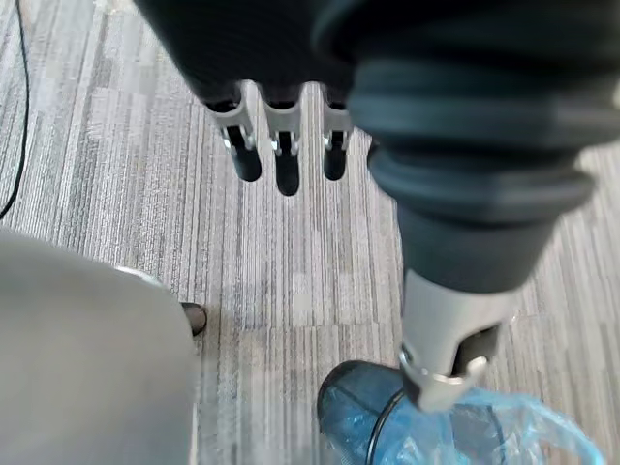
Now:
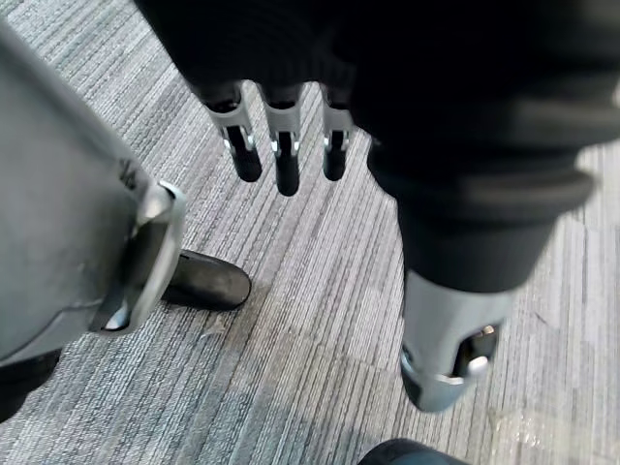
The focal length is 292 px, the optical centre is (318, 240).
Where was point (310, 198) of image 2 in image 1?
[225, 226]
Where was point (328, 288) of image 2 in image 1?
[264, 287]
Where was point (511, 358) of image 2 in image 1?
hidden
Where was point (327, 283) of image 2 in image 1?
[262, 284]
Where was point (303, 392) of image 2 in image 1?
[270, 363]
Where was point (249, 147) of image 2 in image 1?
on the gripper
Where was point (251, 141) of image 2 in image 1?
on the gripper
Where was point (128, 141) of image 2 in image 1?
[63, 245]
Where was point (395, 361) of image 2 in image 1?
[329, 316]
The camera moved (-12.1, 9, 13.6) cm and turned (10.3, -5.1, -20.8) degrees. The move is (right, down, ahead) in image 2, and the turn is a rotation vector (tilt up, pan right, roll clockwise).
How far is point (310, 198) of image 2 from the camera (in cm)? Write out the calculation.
Match in image 1: (225, 226)
Lens distortion: small
Corrected for the turn = (225, 226) rotated by (-10.3, 5.1, 20.8) degrees = (254, 250)
Parallax in x = 254 − 310 = -56 px
Pixels from centre = 254 − 318 = -64 px
Depth = (focal length × move right − pixels from centre × move ahead) / parallax = (292 × (-12.1) − (-64) × 13.6) / (-56) = (-3533.2 − (-870.4)) / (-56) = -2662.8 / (-56) = 47.6 cm
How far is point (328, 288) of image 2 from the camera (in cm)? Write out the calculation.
Match in image 1: (264, 287)
Lens distortion: small
Corrected for the turn = (264, 287) rotated by (-10.3, 5.1, 20.8) degrees = (265, 322)
Parallax in x = 265 − 328 = -63 px
Pixels from centre = 265 − 318 = -53 px
Depth = (focal length × move right − pixels from centre × move ahead) / parallax = (292 × (-12.1) − (-53) × 13.6) / (-63) = (-3533.2 − (-720.8)) / (-63) = -2812.4 / (-63) = 44.6 cm
